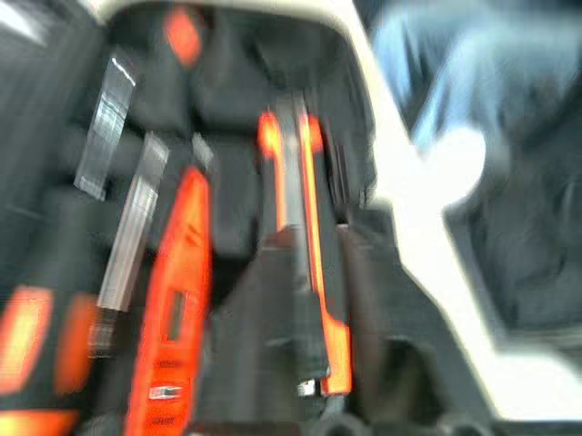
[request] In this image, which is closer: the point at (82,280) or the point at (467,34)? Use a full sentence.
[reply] When the point at (82,280) and the point at (467,34) are compared by distance to the camera, the closer is the point at (82,280).
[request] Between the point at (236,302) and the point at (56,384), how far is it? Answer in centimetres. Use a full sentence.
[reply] The point at (56,384) and the point at (236,302) are 8 cm apart.
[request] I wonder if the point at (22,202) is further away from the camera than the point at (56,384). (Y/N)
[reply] Y.
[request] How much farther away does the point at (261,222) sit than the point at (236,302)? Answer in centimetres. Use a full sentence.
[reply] The depth of the point at (261,222) exceeds that of the point at (236,302) by 7 cm.
